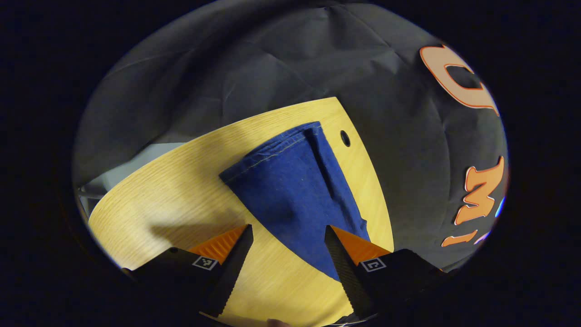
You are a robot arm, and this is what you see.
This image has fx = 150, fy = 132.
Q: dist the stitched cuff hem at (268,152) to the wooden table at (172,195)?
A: 134 millimetres
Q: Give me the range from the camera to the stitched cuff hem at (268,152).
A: 193 millimetres
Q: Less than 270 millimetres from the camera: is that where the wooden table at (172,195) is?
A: yes
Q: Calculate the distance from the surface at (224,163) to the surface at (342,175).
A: 254 millimetres
